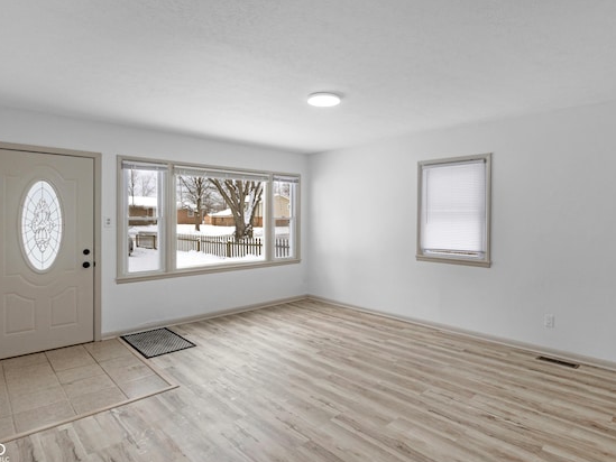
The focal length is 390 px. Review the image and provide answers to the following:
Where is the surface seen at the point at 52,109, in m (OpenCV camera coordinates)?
(-2.60, -1.24, 4.06)

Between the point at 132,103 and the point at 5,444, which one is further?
the point at 132,103

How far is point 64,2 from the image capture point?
6.77 feet

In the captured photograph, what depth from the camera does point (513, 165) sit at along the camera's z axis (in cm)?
422

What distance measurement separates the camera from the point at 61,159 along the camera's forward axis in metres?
4.35

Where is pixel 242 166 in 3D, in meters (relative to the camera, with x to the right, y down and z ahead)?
(-0.98, -0.98, 5.90)

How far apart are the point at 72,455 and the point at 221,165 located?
157 inches

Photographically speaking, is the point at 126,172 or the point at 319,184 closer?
the point at 126,172

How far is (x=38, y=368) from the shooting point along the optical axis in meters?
3.80

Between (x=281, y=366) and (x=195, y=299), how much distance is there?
84.5 inches

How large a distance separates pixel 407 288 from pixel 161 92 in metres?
3.82

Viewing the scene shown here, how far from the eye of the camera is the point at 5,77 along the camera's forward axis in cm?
318

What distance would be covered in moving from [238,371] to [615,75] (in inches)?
159

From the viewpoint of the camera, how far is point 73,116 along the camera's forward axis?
431cm

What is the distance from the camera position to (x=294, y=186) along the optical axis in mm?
6683

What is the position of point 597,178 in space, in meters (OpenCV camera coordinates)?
(2.83, -0.51, 3.64)

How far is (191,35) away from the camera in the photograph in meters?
2.40

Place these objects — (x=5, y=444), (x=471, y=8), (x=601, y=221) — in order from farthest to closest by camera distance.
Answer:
(x=601, y=221)
(x=5, y=444)
(x=471, y=8)

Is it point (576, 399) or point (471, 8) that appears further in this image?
point (576, 399)

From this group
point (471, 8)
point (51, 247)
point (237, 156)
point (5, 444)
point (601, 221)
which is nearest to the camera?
point (471, 8)

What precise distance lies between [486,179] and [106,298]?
4703 mm

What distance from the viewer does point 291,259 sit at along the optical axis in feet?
21.7

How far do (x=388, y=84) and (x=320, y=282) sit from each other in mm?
4032
